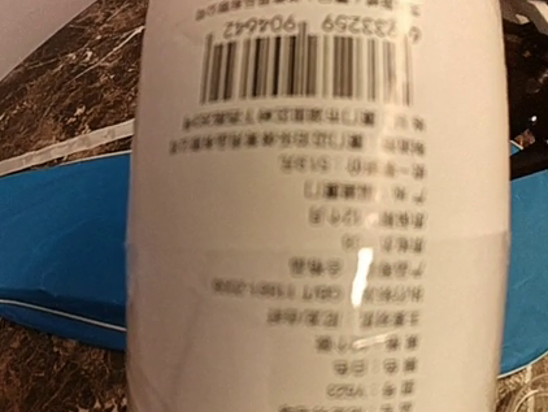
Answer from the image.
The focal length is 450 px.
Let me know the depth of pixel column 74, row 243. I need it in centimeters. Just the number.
28.8

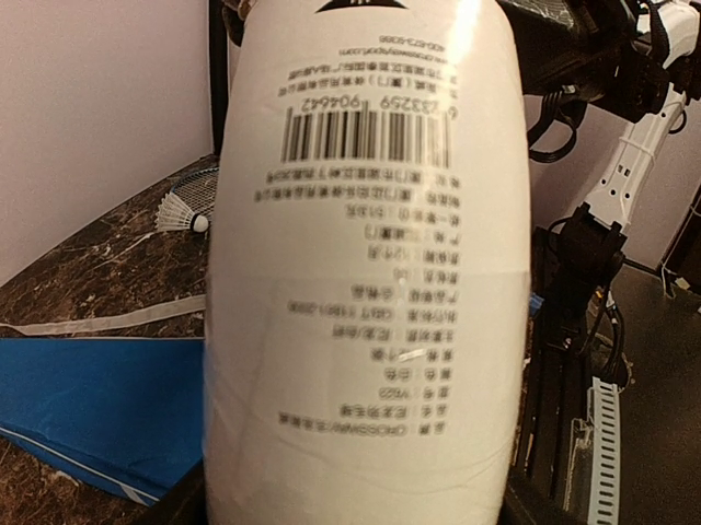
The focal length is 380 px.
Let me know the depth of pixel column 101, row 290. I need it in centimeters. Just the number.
43.5

